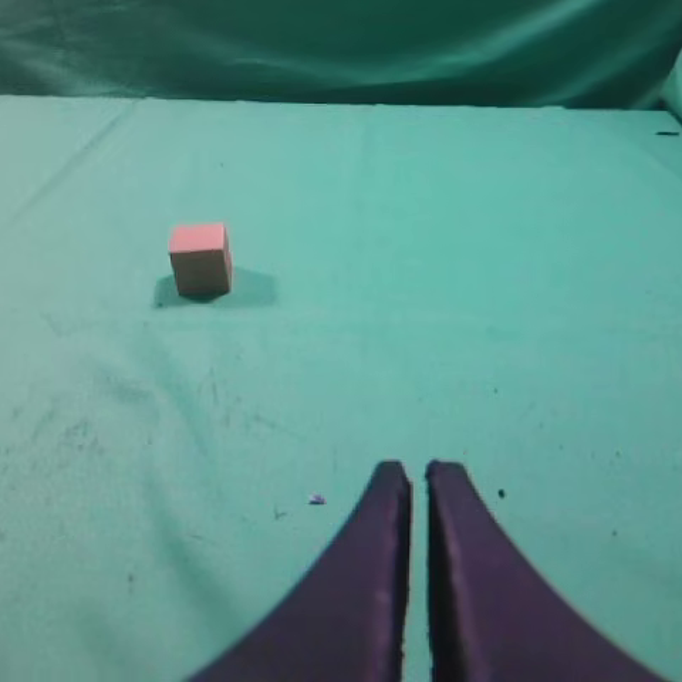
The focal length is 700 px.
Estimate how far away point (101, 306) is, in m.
0.395
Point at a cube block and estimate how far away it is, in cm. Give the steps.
Pixel: (198, 247)
Endpoints: (198, 224), (202, 296)
Size in the image = √((202 − 198)² + (296 − 224)²) = 72 px
Real size ≈ 4.3 cm
Distance = focal length × real size ÷ size in the image = 700 × 4.3 ÷ 72 = 41.8 cm
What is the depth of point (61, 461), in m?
0.301
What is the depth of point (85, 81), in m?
0.681
